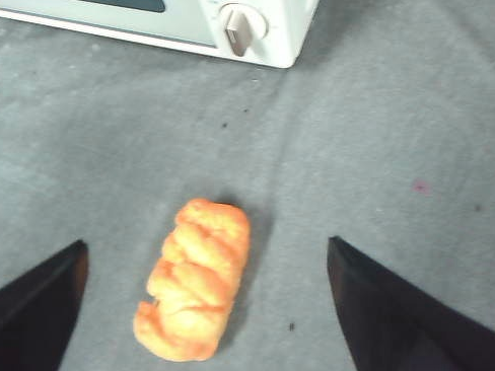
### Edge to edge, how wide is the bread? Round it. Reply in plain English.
To fit around the bread, the fingers should spread 6cm.

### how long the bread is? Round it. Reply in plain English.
The physical length of the bread comes to roughly 10cm.

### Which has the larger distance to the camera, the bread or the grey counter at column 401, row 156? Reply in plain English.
Comparing the bread with the grey counter, the object at greater depth is the grey counter.

